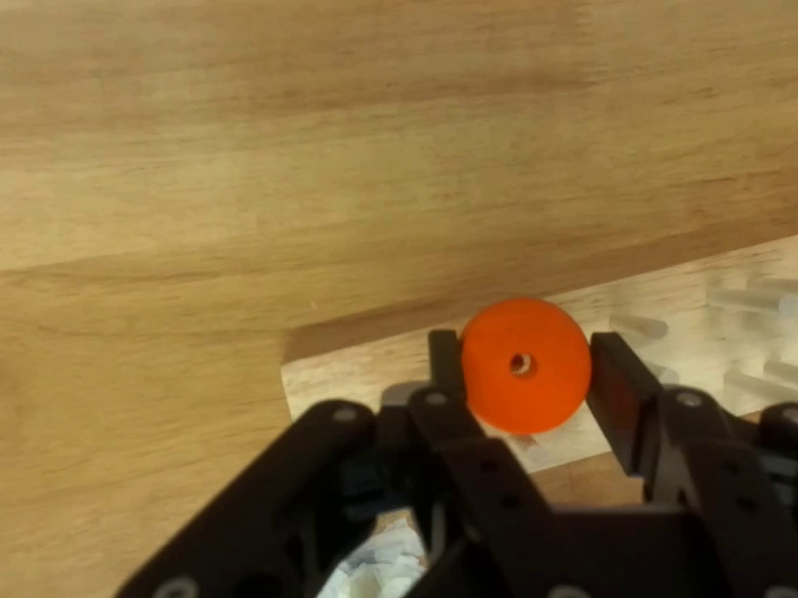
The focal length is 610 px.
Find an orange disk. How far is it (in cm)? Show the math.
Location: (527, 358)
Endpoints: (516, 299), (537, 433)
Apparent size = √((537 − 516)² + (433 − 299)²) = 136 px
Physical size ≈ 3.5 cm
Depth = focal length × physical size ÷ apparent size = 610 × 3.5 ÷ 136 = 15.7 cm
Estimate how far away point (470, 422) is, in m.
0.118
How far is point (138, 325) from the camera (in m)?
0.191
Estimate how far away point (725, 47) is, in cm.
20.3
